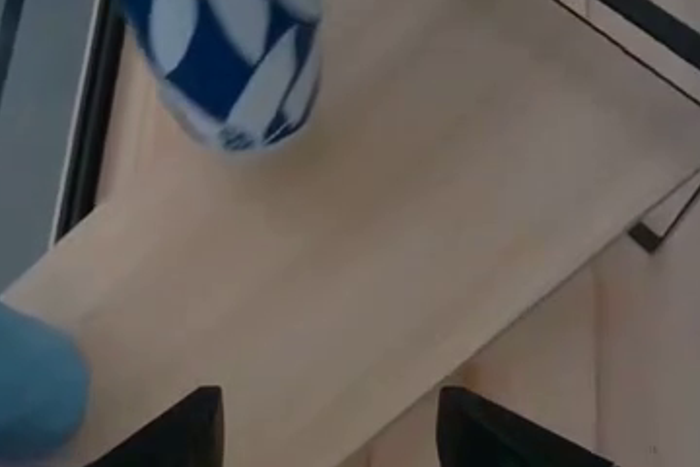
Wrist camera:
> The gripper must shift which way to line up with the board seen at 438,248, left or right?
Right.
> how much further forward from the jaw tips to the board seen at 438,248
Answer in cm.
18.6 centimetres.
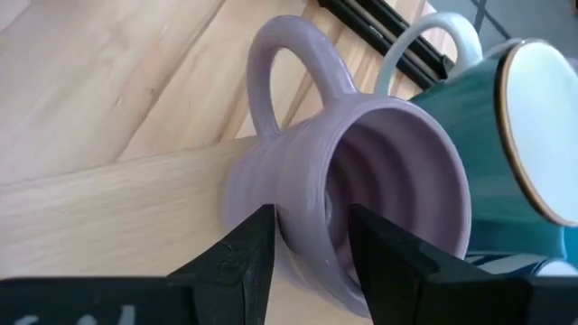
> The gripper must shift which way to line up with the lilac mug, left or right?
Right.
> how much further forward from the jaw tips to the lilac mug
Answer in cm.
4.3 centimetres.
